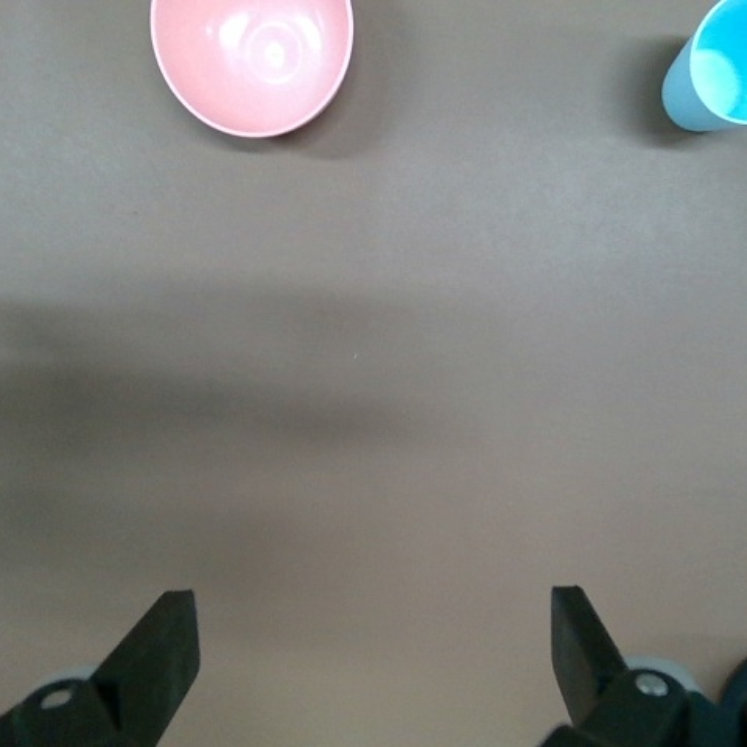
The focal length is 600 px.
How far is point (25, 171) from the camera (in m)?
0.466
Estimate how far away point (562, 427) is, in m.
0.483
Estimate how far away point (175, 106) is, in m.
0.448
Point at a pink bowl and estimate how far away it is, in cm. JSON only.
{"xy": [254, 66], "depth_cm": 43.3}
